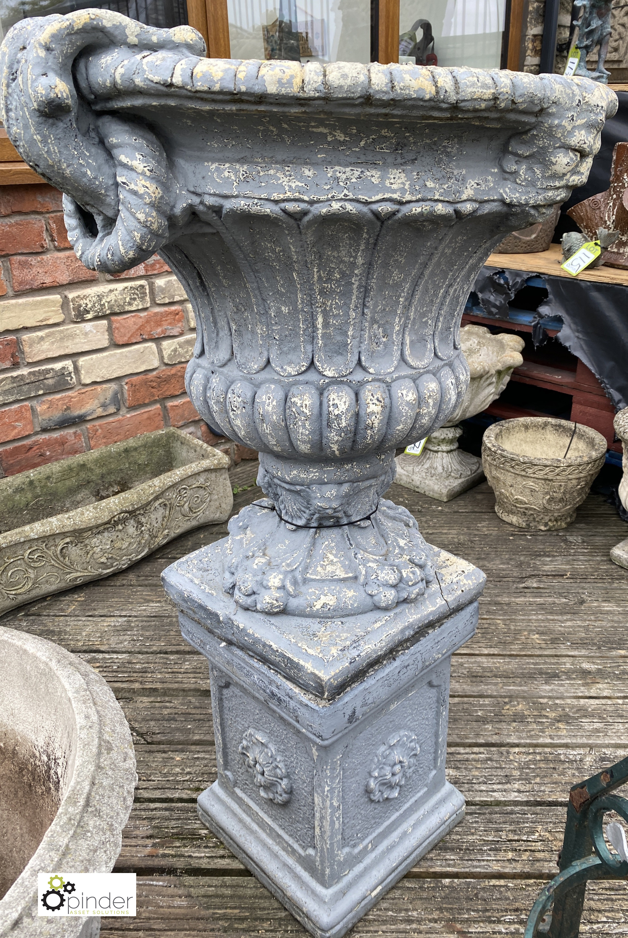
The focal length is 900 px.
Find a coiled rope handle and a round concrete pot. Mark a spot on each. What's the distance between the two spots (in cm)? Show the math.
Coiled rope handle: at (132, 203), depth ≈ 108.7 cm
Round concrete pot: at (541, 469), depth ≈ 227.0 cm
Difference across the image ≈ 85.3 cm
Depth difference = 227.0 − 108.7 = 118.3 cm
Total distance = √(difference across the image² + depth difference²) = √(85.3² + 118.3²) = 145.8 cm
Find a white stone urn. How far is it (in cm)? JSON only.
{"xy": [480, 393], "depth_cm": 245.1}
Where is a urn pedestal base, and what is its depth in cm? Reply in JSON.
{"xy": [440, 467], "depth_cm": 262.9}
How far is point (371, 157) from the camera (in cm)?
108.1
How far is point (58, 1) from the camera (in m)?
2.177
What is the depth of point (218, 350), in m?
1.278
